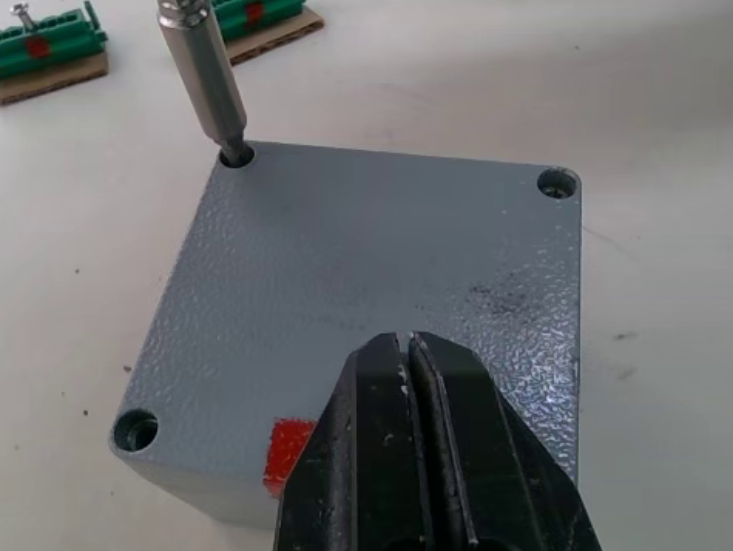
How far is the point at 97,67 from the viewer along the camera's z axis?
23.3cm

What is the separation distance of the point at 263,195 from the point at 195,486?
6.1 centimetres

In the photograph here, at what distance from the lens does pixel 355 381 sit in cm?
8.0

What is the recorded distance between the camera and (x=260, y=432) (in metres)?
0.101

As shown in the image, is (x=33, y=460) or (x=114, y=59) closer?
(x=33, y=460)

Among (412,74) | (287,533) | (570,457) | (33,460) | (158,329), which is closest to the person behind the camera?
(287,533)

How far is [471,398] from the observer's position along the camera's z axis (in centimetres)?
7.3

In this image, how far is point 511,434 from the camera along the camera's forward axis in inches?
2.70

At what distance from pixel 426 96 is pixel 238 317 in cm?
13.3

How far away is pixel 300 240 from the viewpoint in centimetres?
12.3

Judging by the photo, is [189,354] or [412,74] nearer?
[189,354]

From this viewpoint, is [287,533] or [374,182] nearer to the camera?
[287,533]

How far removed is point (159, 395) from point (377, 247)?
0.160 ft

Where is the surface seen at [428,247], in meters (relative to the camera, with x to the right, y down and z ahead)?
(0.012, -0.005, 0.118)

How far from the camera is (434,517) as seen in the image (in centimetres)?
6.3

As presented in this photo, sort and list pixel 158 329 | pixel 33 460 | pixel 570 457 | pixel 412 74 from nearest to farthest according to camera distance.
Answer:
pixel 570 457
pixel 158 329
pixel 33 460
pixel 412 74

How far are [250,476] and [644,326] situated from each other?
0.116m

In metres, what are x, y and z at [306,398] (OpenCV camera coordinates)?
(-0.010, 0.021, 0.101)

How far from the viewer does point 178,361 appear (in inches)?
4.36

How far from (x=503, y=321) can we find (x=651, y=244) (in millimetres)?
92

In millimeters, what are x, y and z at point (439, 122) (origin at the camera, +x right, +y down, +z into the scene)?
(25, -52, 210)

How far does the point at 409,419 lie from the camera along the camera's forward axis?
0.072 metres

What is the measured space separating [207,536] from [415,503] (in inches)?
3.89
